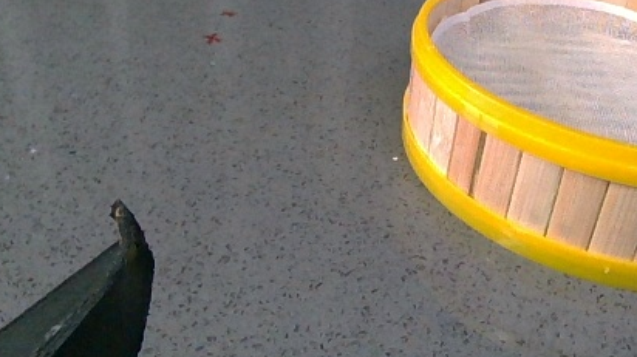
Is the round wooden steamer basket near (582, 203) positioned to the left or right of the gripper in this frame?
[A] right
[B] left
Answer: A
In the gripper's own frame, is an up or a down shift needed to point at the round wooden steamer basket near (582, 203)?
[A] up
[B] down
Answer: B
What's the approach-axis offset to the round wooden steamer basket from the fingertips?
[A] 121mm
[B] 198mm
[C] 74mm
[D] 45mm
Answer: A
